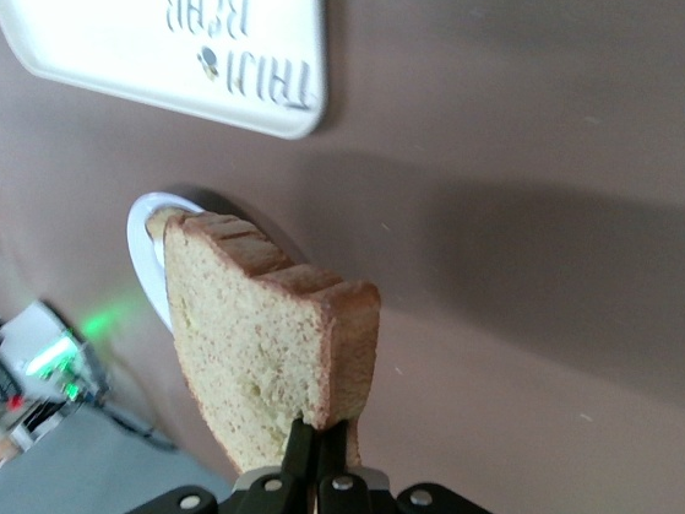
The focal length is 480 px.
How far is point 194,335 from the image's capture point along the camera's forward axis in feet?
0.817

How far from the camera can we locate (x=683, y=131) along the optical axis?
201 mm

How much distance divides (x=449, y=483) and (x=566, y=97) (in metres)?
0.354

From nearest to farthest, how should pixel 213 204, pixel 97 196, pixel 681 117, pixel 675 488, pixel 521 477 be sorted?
pixel 681 117 → pixel 675 488 → pixel 521 477 → pixel 213 204 → pixel 97 196

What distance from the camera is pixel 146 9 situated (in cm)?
35.5

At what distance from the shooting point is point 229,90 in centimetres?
34.4

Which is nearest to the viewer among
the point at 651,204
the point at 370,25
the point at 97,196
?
the point at 651,204

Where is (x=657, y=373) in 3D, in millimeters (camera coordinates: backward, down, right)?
(-260, 66, 178)

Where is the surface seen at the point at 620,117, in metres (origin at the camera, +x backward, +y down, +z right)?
(-0.212, -0.063, 0.126)

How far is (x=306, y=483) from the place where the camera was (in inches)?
4.92

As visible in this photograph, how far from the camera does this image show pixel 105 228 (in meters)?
0.589

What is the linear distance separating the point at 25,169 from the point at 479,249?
2.077 feet

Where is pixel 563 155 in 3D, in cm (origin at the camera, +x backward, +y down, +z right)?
(-23.5, -5.1, 11.0)

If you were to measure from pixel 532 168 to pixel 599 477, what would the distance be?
229 mm

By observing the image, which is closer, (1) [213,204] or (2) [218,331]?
(2) [218,331]

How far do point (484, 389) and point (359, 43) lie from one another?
0.819 feet

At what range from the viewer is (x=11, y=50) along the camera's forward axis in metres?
0.508

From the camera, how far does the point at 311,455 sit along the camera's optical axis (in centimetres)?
13.5

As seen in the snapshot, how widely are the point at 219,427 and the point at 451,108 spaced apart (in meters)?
0.207

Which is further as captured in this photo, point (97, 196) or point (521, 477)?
point (97, 196)

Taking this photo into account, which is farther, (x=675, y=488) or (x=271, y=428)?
(x=675, y=488)

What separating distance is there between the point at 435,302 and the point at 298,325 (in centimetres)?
18.7

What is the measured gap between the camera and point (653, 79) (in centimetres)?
19.9
